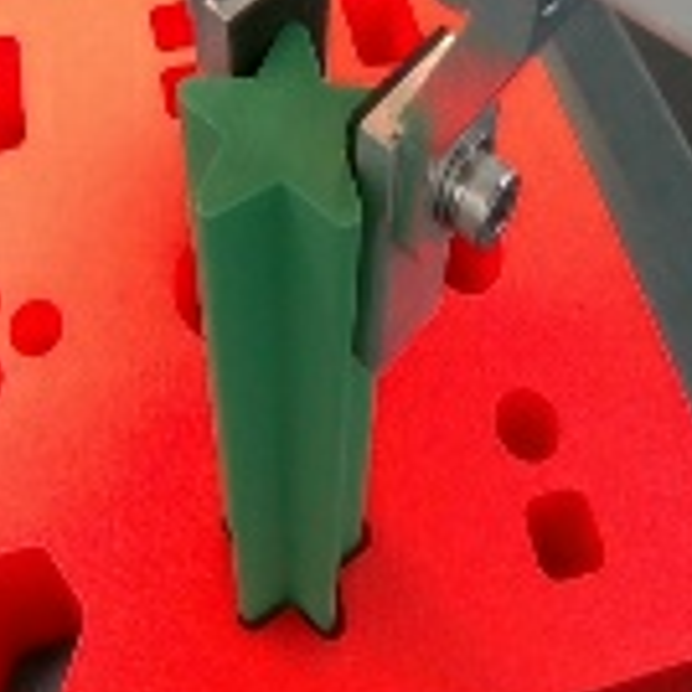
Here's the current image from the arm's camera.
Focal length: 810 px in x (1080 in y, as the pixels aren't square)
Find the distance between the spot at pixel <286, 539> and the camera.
7.0 inches.
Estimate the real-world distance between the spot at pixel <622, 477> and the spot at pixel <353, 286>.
4.7 inches.
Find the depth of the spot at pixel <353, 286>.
5.1 inches.
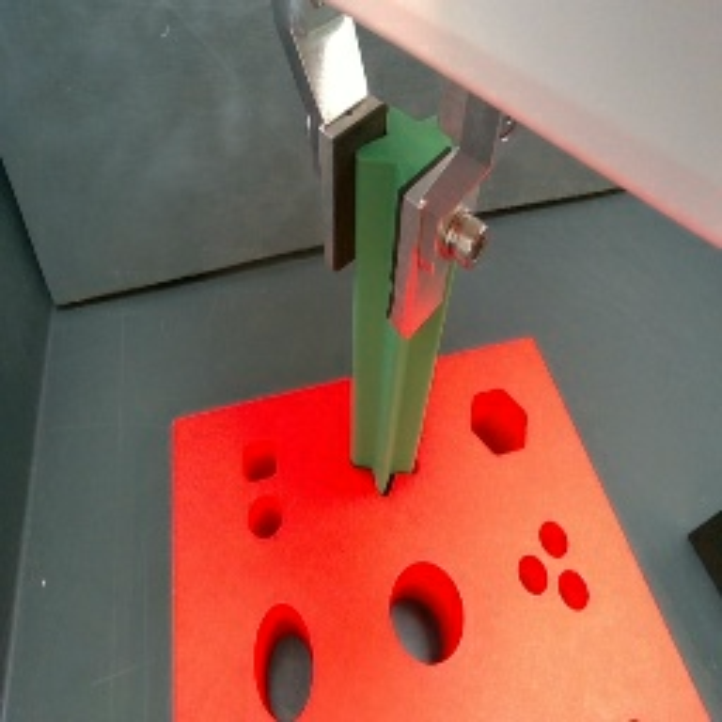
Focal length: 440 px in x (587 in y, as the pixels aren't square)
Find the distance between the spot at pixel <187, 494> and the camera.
9.2 inches.
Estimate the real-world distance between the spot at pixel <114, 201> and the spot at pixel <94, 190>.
0.6 inches.
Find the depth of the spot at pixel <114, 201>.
13.6 inches.
